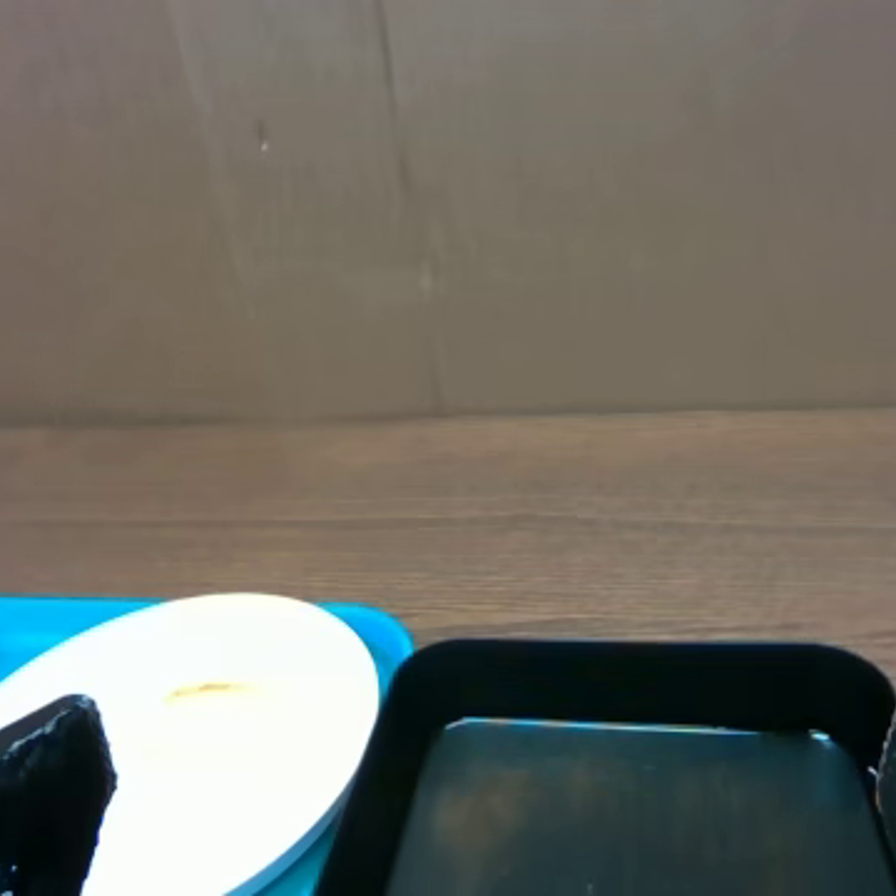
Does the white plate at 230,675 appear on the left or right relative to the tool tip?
Left.
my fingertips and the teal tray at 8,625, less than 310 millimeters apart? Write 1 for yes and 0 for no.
0
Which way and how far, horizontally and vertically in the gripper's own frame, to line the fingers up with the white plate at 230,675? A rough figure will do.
5 inches left; 7 inches down.
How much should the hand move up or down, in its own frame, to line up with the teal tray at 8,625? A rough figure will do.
8 inches down.
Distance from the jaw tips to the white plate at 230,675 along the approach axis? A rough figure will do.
Approx. 9 inches.
